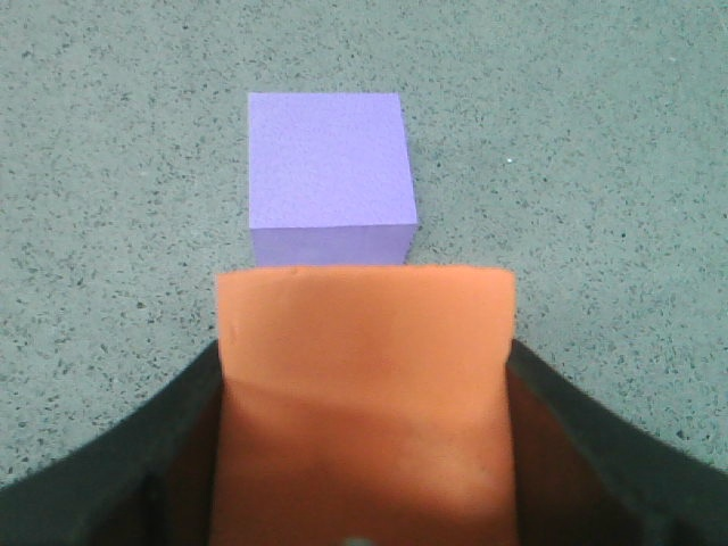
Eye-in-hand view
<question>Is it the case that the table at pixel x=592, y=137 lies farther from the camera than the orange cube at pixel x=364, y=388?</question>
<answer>yes</answer>
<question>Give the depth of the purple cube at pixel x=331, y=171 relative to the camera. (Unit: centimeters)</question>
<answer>20.7</answer>
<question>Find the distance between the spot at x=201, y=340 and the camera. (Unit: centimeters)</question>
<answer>23.5</answer>
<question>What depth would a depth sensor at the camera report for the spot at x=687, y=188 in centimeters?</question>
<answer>29.5</answer>
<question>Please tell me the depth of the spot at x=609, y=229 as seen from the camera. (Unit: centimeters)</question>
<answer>27.9</answer>
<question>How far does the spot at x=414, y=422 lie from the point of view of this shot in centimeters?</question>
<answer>9.9</answer>
